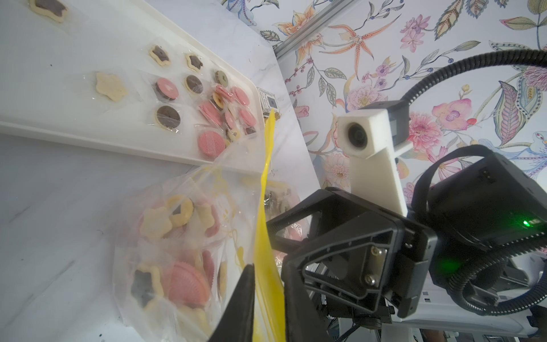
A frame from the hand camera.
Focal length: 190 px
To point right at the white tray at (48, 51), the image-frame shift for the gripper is up.
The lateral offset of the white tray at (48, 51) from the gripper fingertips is twenty-two centimetres to the left.
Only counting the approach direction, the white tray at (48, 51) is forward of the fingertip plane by fifteen centimetres.
